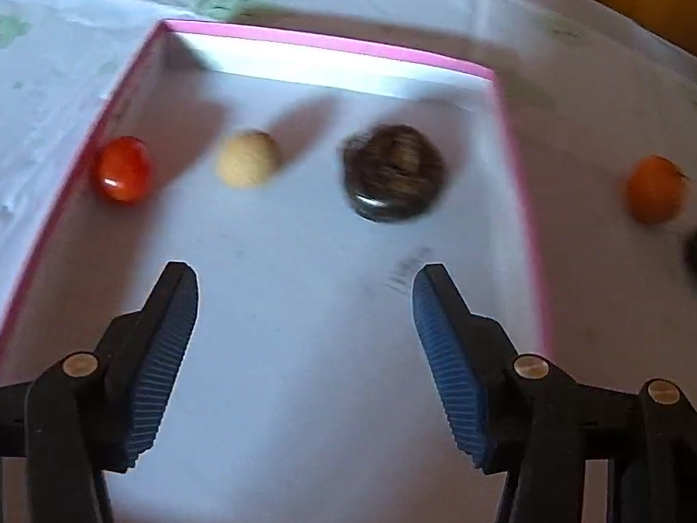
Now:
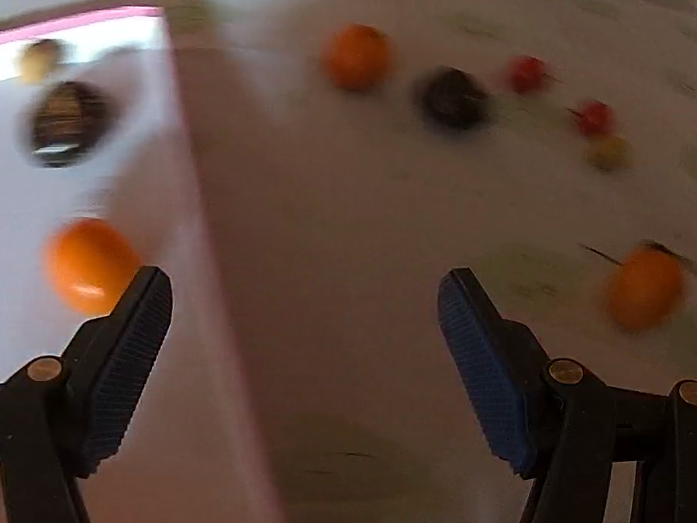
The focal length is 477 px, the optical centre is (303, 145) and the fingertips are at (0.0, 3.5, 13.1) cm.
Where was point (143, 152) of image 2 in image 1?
[468, 232]
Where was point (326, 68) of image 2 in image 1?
[621, 189]
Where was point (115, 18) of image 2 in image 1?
[450, 67]
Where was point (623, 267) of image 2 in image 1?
out of view
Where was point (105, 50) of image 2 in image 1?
[418, 92]
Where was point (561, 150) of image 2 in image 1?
out of view
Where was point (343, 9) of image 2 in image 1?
[628, 124]
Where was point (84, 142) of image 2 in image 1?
[414, 205]
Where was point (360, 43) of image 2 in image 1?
[661, 176]
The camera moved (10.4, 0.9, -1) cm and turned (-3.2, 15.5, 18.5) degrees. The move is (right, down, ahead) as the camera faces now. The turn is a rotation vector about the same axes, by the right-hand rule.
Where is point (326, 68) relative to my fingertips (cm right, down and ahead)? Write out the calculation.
In image 1: (621, 189)
Lens distortion: too large to triangulate
Depth ≈ 27.7 cm
Right of the camera = (x - centre x) × depth / focal length = (326 - 303) × 27.7 / 477 = 1.3 cm
Down from the camera = (y - centre y) × depth / focal length = (68 - 145) × 27.7 / 477 = -4.5 cm
Offset = (right, down, depth) - fingertips = (1.3, -4.5, 27.7) - (0.0, 3.5, 13.1) = (1.3, -8.0, 14.6) cm
If I closed now, would that point be between the fingertips? no
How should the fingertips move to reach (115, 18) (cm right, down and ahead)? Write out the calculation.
In image 1: (450, 67)
Lens distortion: too large to triangulate
Depth ≈ 26.4 cm
Right of the camera ≈ -11.3 cm
Down from the camera ≈ -7.7 cm
Offset = (right, down, depth) - fingertips = (-11.3, -7.7, 26.4) - (0.0, 3.5, 13.1) = (-11.3, -11.2, 13.3) cm
If I closed now, would that point be between the fingertips? no
